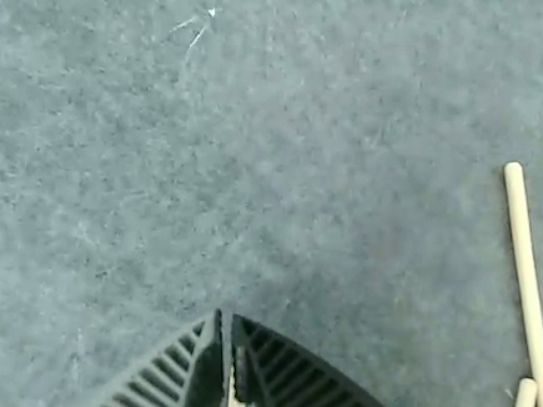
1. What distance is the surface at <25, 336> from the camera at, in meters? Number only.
0.153
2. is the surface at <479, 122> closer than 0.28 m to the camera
Yes.
